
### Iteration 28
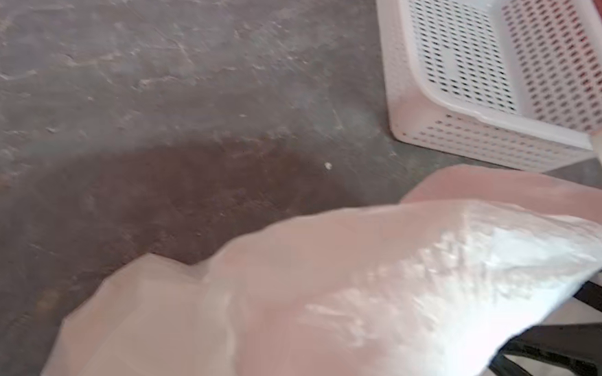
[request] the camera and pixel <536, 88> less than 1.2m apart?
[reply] Yep.

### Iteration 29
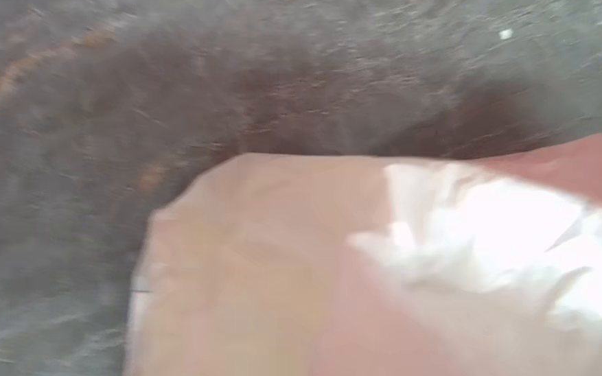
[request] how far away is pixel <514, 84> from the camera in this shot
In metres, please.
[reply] About 0.344m.
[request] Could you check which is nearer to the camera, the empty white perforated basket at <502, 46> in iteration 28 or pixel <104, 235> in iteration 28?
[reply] Pixel <104, 235> in iteration 28.
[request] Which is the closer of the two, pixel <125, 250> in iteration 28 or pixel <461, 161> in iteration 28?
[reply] Pixel <125, 250> in iteration 28.
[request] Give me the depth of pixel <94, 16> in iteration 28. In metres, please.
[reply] About 0.453m.
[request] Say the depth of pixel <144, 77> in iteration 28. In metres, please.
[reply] About 0.440m.
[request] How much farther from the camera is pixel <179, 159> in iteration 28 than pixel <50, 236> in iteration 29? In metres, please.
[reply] 0.141m.
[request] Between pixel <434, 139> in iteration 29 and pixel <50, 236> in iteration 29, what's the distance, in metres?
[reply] About 0.255m.
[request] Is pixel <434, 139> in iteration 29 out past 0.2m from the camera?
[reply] Yep.
